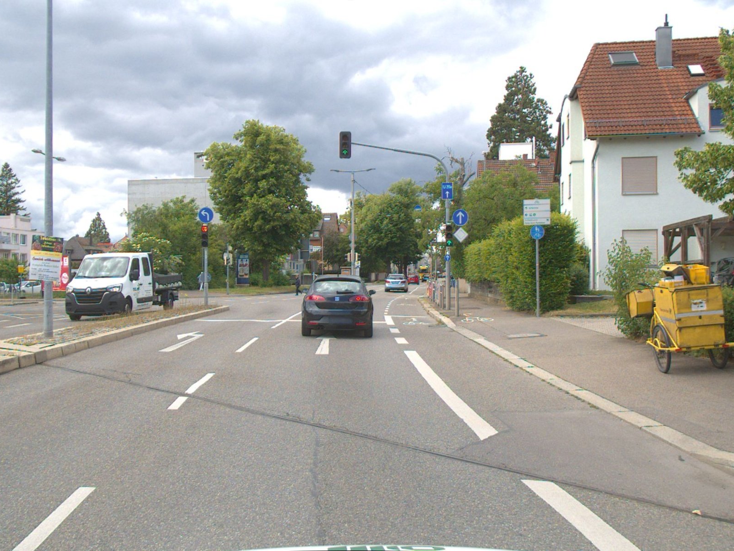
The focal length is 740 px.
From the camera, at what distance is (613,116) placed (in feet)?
98.4

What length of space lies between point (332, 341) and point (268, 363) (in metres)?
4.18

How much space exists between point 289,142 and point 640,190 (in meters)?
41.6

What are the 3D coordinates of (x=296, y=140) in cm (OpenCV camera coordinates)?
(-639, -1161, 6682)

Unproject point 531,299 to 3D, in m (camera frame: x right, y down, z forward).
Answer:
(5.26, 0.72, 23.83)

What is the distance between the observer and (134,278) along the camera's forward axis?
83.9ft

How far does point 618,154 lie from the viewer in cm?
2936

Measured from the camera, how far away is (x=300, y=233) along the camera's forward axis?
74.2m

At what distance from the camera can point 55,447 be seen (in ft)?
21.0

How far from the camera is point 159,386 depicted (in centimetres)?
992

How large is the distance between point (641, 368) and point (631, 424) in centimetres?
380

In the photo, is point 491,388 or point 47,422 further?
point 491,388

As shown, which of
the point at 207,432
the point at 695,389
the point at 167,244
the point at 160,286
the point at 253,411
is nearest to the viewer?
the point at 207,432

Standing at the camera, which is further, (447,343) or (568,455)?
(447,343)

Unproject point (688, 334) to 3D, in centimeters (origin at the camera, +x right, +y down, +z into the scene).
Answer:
(450, 79, 1052)

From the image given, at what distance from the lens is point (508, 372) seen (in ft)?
38.9

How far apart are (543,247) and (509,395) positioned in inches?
566

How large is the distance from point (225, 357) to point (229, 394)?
4381 millimetres

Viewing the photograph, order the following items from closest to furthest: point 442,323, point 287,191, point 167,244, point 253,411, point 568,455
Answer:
point 568,455 → point 253,411 → point 442,323 → point 167,244 → point 287,191

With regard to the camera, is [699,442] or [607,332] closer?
[699,442]

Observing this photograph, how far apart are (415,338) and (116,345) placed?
6.86 m

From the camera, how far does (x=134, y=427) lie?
7287 millimetres

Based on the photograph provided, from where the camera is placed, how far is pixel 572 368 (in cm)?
1190
